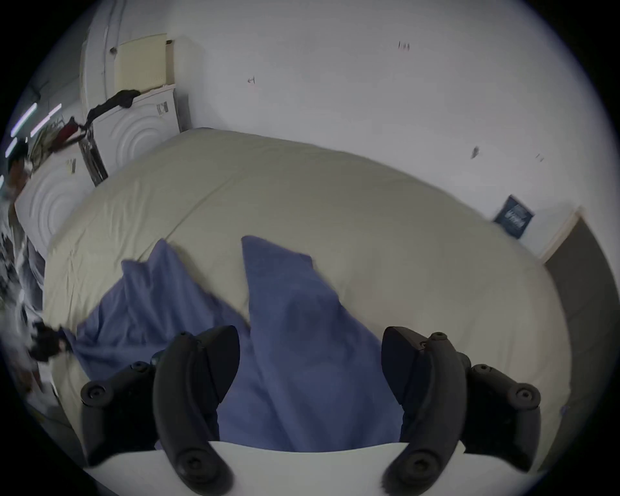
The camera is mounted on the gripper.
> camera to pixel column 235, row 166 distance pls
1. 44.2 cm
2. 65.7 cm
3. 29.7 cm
1
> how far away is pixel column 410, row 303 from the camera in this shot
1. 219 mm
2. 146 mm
1
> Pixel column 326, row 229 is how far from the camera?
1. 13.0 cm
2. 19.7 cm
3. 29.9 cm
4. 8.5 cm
3
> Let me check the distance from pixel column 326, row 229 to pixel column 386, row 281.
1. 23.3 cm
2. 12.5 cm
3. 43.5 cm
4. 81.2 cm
2
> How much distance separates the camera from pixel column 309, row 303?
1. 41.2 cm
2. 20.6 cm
2
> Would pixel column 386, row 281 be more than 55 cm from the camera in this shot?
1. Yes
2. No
2
